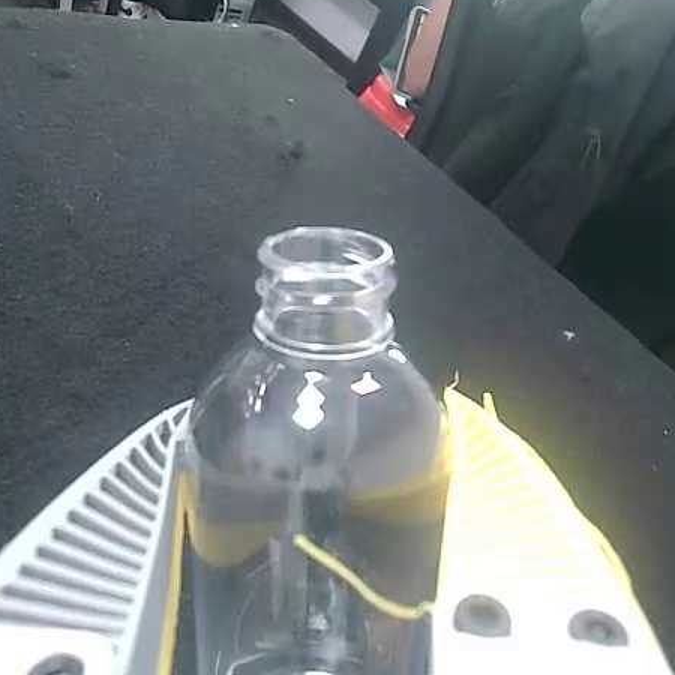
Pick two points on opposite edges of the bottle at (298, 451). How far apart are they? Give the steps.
Real span ~ 4.0 cm
Opposite edges: (186, 451), (441, 451)
Apparent span = 441 - 186 = 255 px
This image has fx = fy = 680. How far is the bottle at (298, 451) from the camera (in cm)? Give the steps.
Distance = focal length * real span / apparent span = 680 * 4.0 / 255 = 10.7 cm
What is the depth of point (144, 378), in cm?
25.6
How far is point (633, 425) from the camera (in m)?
0.364
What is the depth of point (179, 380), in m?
0.262
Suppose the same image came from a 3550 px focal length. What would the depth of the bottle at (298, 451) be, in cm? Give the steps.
Distance = focal length * real span / apparent span = 3550 * 4.0 / 255 = 55.7 cm
